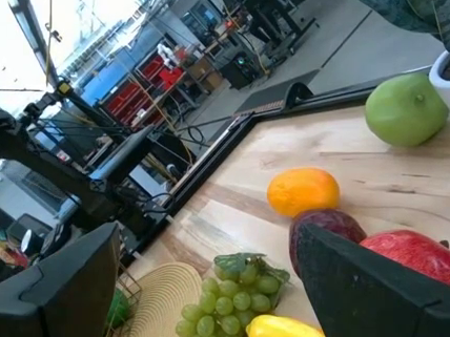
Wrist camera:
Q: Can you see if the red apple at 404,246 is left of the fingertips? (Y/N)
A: N
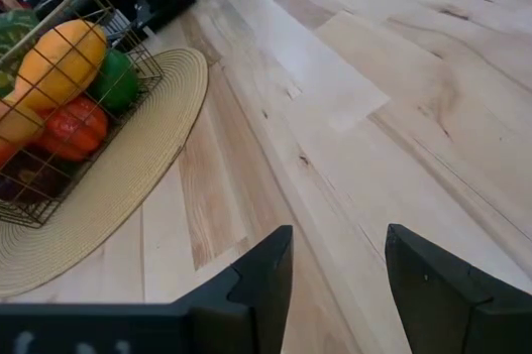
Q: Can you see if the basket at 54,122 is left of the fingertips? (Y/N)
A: Y
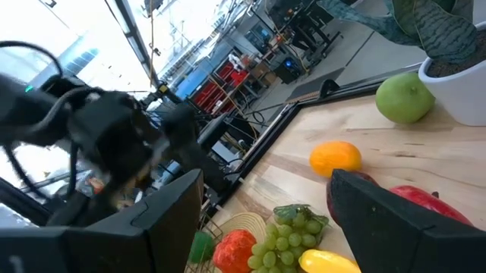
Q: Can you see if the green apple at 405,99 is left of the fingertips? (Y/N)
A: N
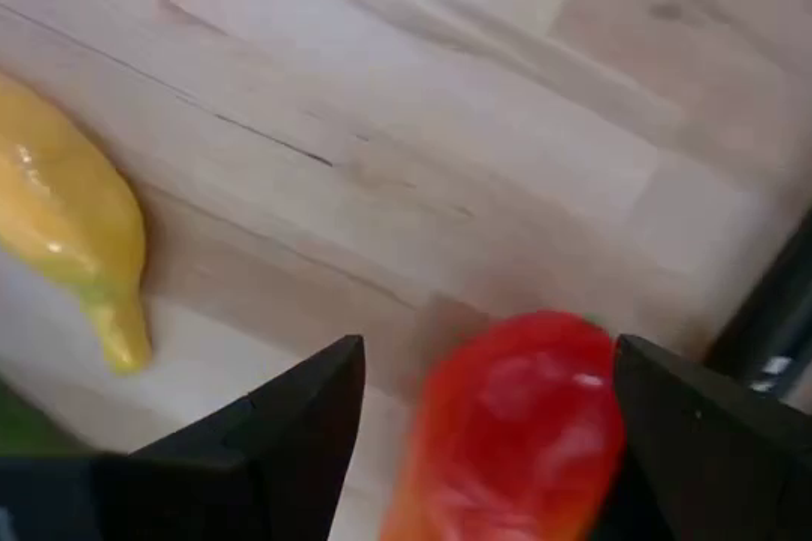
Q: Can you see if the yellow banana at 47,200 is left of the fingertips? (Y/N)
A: Y
